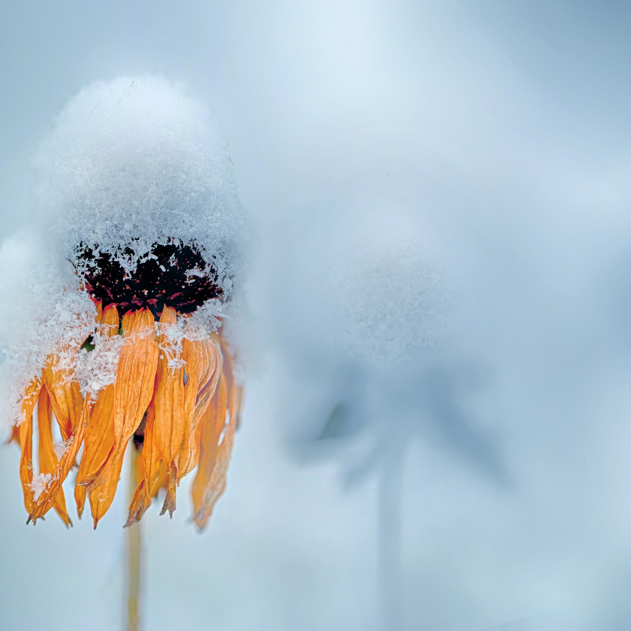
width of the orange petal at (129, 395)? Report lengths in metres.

0.005

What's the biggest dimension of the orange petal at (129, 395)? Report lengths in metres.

0.026

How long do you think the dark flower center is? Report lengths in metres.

0.018

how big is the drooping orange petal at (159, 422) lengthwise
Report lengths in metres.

0.027

